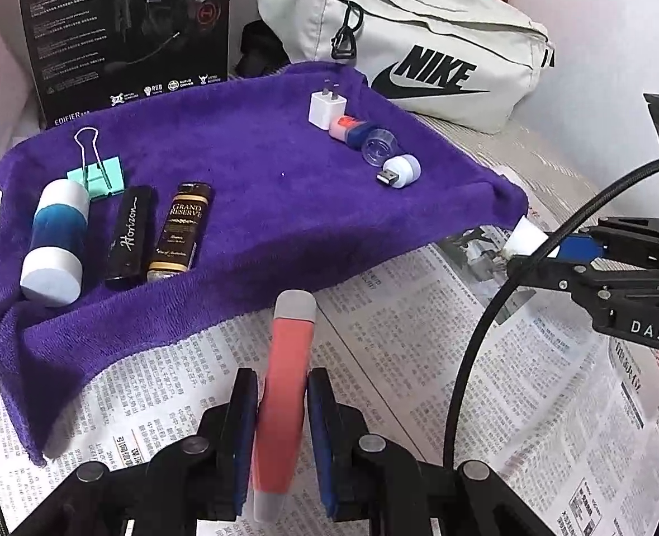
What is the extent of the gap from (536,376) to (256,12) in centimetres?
50.4

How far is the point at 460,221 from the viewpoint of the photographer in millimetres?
235

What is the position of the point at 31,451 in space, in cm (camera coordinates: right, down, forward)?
(-12.2, 7.6, 8.6)

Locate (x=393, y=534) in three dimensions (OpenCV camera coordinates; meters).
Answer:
(0.014, 0.049, 0.049)

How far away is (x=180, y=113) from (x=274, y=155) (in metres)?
0.097

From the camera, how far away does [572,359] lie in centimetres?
18.7

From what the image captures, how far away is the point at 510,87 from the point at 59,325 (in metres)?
0.483

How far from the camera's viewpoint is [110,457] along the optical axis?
111 mm

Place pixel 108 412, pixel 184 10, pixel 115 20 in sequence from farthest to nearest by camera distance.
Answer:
1. pixel 184 10
2. pixel 115 20
3. pixel 108 412

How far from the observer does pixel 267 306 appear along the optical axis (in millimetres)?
175

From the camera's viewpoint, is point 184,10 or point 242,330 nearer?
point 242,330

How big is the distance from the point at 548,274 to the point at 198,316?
0.185 metres

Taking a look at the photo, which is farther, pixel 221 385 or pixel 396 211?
pixel 396 211

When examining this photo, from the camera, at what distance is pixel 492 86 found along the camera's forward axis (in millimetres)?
339

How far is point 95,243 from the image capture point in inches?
6.91

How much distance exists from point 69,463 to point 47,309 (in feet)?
0.264

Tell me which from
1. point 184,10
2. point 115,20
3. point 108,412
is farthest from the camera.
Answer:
point 184,10

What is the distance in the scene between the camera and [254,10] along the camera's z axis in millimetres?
364

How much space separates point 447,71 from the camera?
324mm

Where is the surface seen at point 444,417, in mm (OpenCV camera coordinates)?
(60, 73, 156)

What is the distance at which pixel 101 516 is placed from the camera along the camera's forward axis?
4.6cm

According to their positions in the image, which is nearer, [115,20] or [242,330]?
[242,330]

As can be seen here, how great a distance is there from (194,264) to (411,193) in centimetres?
17.0
